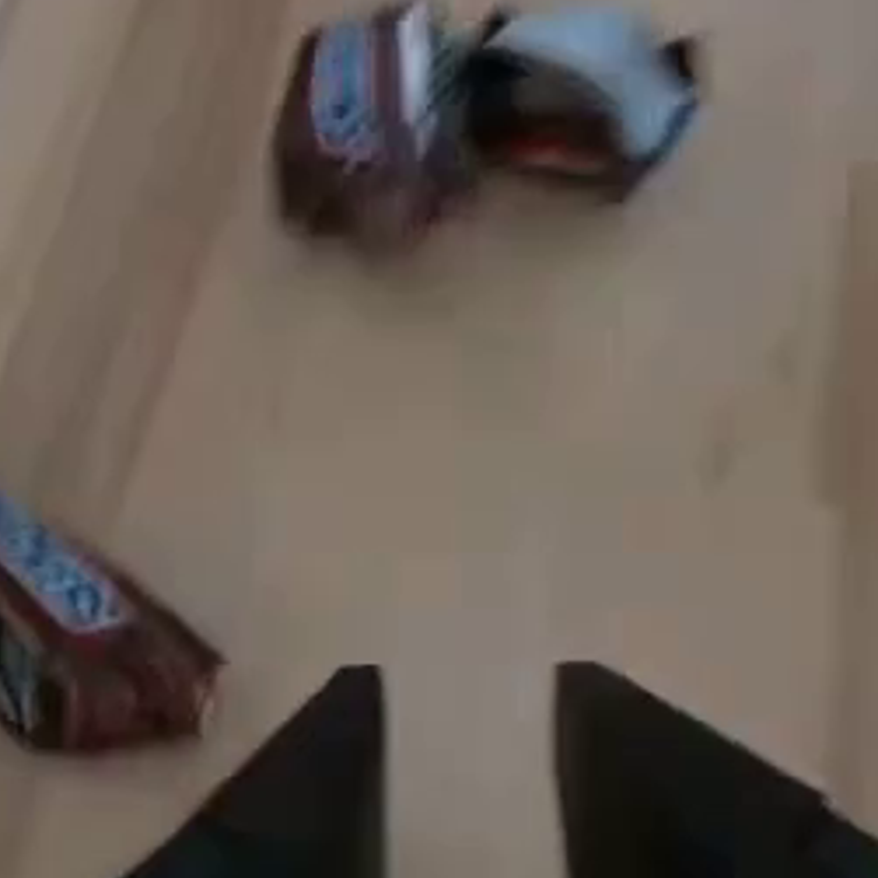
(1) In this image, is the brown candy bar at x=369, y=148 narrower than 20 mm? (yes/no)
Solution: no
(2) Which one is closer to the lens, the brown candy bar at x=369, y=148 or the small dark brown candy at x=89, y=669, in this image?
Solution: the small dark brown candy
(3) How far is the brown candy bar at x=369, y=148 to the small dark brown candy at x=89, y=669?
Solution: approx. 92 mm
